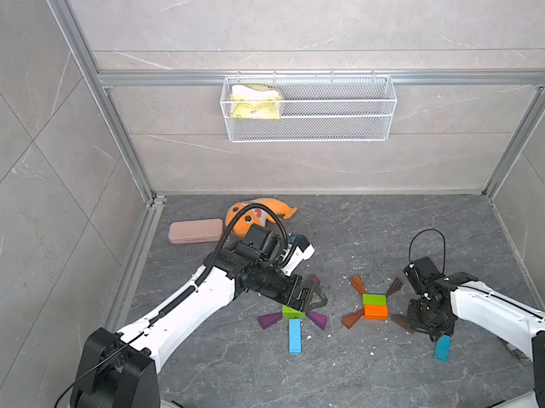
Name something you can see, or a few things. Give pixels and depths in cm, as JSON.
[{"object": "orange rectangular block", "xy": [371, 312], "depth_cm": 91.7}, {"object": "purple wedge block", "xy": [265, 320], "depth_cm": 91.9}, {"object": "orange brown wedge block", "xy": [356, 282], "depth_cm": 98.8}, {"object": "reddish brown wedge block", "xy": [349, 320], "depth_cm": 91.2}, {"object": "purple wedge block", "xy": [321, 321], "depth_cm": 92.0}]
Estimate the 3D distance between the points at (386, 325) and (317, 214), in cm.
42.2
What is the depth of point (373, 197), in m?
1.23
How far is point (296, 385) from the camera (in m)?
0.84
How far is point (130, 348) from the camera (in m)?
0.44
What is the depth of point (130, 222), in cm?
117.6
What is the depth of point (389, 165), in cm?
118.3
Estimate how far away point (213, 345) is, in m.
0.90
